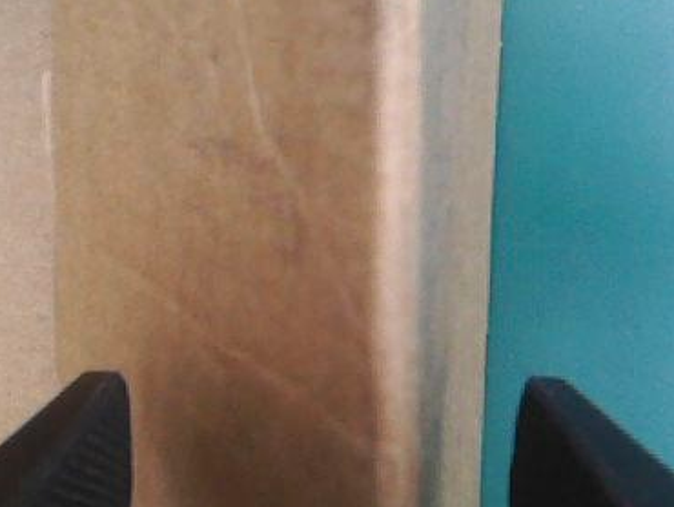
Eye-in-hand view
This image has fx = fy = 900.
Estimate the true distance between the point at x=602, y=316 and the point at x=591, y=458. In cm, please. Around 9.3 centimeters
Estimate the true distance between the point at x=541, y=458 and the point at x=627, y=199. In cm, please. Around 8.5 centimeters
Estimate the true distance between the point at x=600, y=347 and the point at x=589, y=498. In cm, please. Around 9.6 centimeters
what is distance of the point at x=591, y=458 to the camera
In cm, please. Around 9.8 centimeters
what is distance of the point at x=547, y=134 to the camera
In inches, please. Around 7.1 inches
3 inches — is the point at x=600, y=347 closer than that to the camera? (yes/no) No
